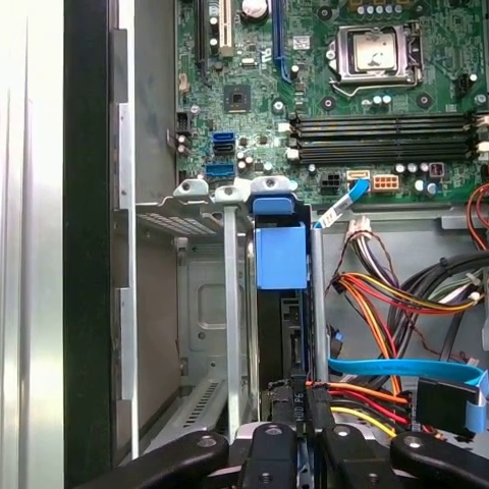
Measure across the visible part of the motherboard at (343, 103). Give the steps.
True span ≈ 24.7 cm
Edge pixels: (178, 103), (487, 103)
Span in the image = 487 - 178 = 309 px
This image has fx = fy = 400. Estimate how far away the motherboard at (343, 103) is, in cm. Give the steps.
Depth = focal length × true span / span in the image = 400 × 24.7 / 309 = 32.0 cm
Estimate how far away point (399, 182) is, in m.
0.315
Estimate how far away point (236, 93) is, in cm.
32.4
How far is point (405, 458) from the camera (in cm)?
9.7
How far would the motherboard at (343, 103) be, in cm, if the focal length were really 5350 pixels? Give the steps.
Depth = focal length × true span / span in the image = 5350 × 24.7 / 309 = 427.7 cm
